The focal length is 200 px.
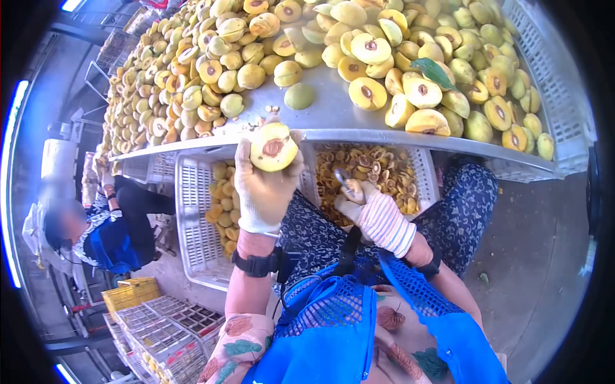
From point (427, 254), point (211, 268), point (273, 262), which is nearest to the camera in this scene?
point (427, 254)

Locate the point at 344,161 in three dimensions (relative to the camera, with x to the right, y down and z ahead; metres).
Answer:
(0.142, -0.094, 0.635)

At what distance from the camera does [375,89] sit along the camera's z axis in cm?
30.7

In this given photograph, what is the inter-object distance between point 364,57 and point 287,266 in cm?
37.3

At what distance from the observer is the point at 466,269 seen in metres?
0.551

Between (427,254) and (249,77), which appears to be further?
(249,77)

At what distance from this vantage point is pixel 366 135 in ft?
0.956

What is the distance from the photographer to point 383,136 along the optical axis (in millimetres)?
280

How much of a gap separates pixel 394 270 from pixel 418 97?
25.9 cm

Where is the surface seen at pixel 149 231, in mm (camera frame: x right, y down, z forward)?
(-863, 232, 850)

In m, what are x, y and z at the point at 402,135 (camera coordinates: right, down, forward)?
(0.158, -0.087, 0.271)

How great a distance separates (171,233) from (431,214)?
1.428 m

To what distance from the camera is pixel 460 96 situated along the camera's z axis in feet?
0.735

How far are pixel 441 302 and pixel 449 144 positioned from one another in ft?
0.765

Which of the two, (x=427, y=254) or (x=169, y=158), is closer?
(x=427, y=254)

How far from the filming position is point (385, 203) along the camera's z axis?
0.251 m

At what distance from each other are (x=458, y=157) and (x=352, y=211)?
15.87 inches

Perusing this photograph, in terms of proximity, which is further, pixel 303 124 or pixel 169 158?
pixel 169 158

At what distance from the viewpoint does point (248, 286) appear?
271mm

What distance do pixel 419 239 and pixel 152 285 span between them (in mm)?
1750

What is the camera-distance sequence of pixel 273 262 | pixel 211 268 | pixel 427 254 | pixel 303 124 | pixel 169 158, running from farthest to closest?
pixel 169 158
pixel 211 268
pixel 303 124
pixel 273 262
pixel 427 254

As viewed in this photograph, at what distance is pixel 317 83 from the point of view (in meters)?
0.376

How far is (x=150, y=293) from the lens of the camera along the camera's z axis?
1.041 m
